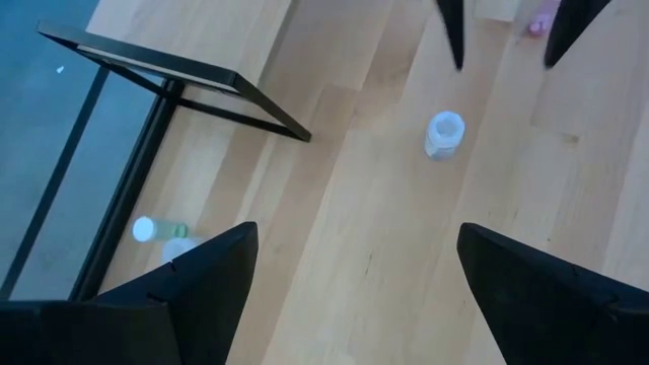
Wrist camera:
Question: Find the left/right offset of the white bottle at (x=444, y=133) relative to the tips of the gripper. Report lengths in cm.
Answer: 10.3 right

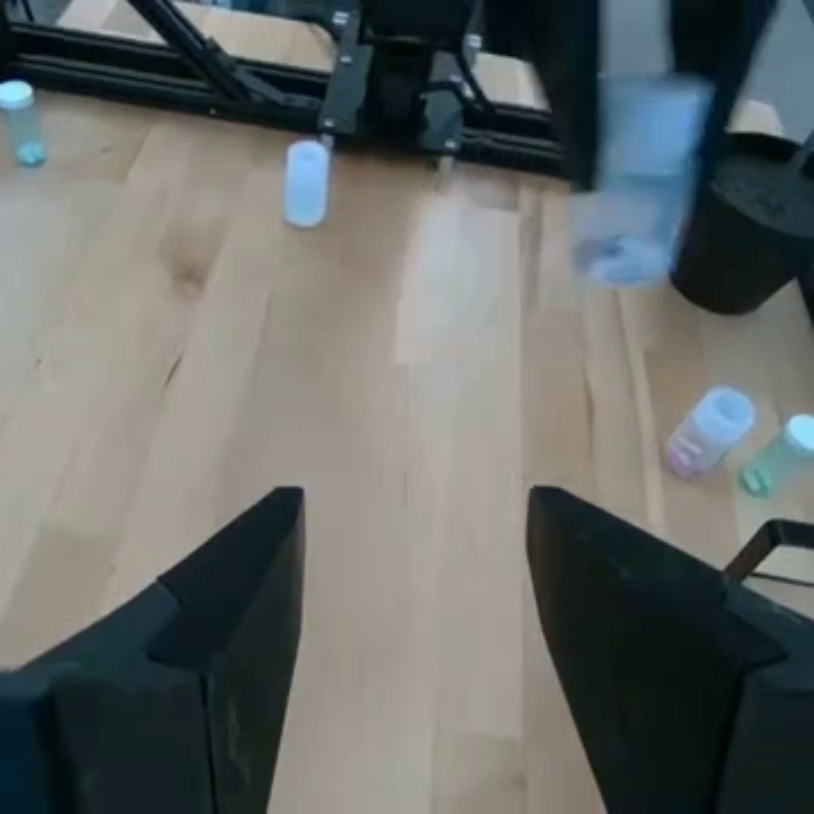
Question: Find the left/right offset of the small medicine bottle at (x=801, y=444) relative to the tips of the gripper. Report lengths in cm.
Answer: 26.1 right

